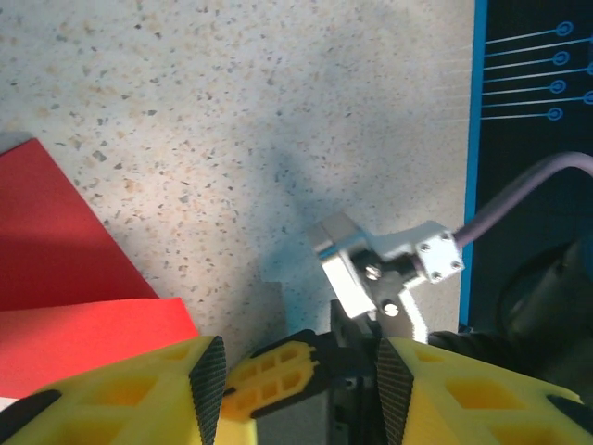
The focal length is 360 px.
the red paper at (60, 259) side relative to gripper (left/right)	left
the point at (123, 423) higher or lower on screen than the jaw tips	lower
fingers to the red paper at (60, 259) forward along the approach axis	3.9cm
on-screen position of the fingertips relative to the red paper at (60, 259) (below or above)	below
